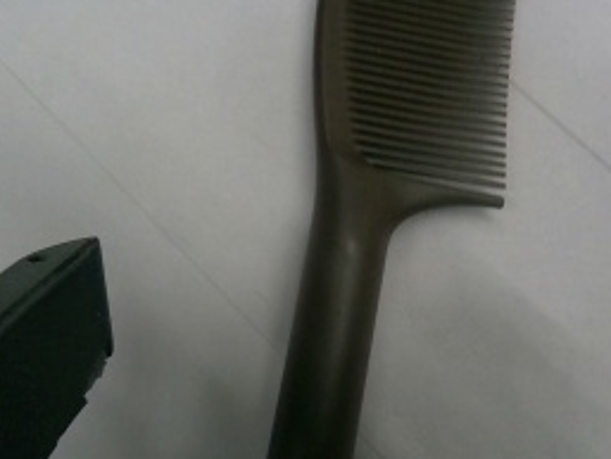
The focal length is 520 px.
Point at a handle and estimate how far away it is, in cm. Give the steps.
Pixel: (310, 453)
Edges: (289, 350), (366, 364)
Size in the image = sqrt((366 - 289)^2 + (364 - 350)^2) = 78 px
Actual size ≈ 1.8 cm
Distance = focal length * actual size / size in the image = 520 * 1.8 / 78 = 12.0 cm
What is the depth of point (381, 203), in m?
0.123
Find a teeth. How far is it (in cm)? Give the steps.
Pixel: (429, 10)
Edges: (347, 57), (508, 69)
Size in the image = sqrt((508 - 347)^2 + (69 - 57)^2) = 161 px
Actual size ≈ 4.3 cm
Distance = focal length * actual size / size in the image = 520 * 4.3 / 161 = 13.9 cm
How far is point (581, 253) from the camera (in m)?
0.128
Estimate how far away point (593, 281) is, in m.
0.127
